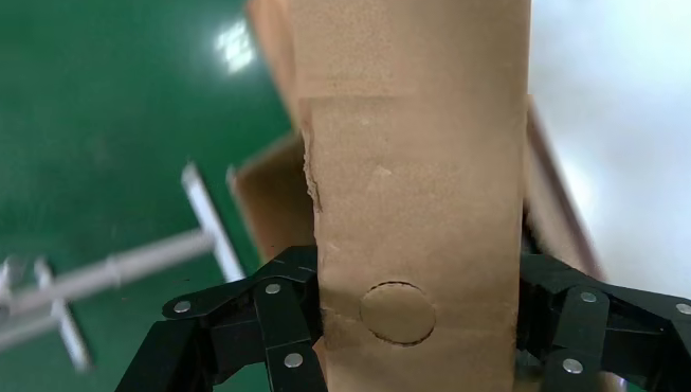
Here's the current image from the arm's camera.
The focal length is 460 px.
How far from the camera would you say the spot at x=690, y=36 is?
[1] 25.5 cm [2] 13.8 cm [3] 47.2 cm [4] 87.3 cm
[3] 47.2 cm

How distant is the spot at x=640, y=257 from the spot at x=612, y=136?
[1] 7.6 cm [2] 15.2 cm [3] 60.1 cm [4] 30.2 cm
[2] 15.2 cm

So how far away from us is the spot at x=566, y=130 in this picture?
[1] 75.2 cm [2] 53.5 cm
[2] 53.5 cm

